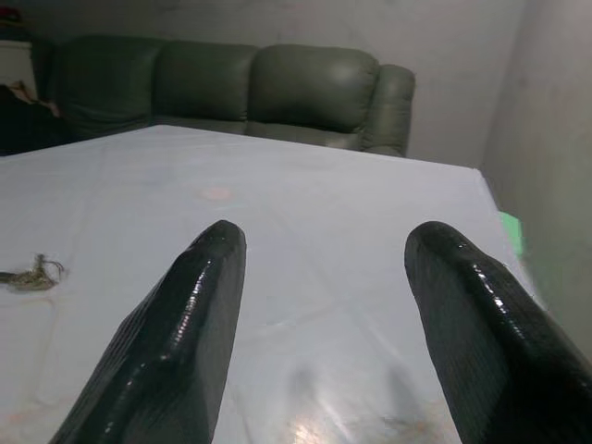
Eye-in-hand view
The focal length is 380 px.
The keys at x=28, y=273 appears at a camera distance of 0.299 m.
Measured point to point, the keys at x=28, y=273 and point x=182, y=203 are 0.196 m apart.
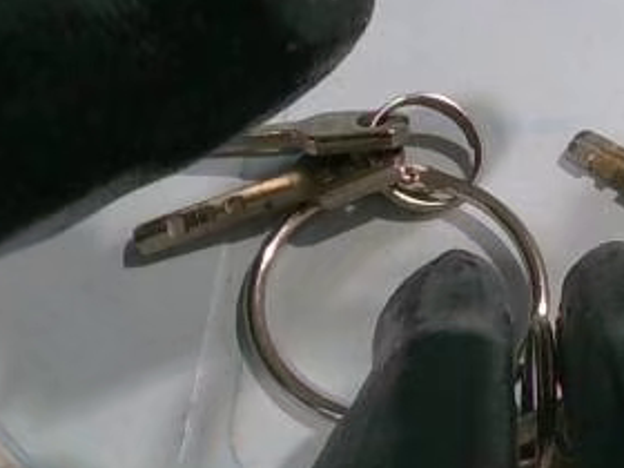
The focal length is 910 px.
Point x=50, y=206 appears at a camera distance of 0.074 m.
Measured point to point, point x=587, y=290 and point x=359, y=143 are 0.053 m apart.
